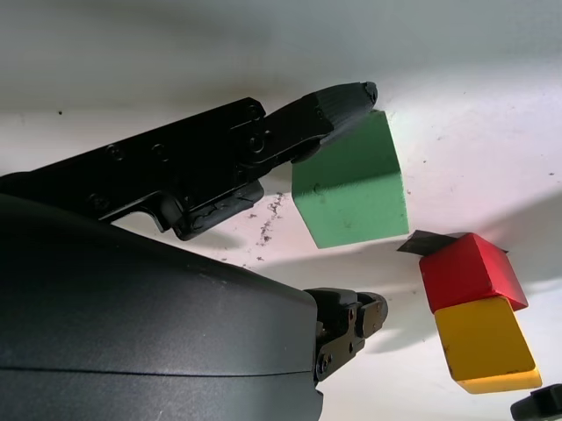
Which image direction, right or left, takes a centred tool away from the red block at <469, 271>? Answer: Left.
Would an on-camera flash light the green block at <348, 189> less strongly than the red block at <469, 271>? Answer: No.
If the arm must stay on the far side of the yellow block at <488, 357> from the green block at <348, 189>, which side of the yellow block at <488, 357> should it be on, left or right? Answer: Right.
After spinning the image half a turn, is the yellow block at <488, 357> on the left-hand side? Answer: Yes.
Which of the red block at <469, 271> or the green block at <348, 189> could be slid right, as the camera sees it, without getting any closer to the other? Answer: The red block.
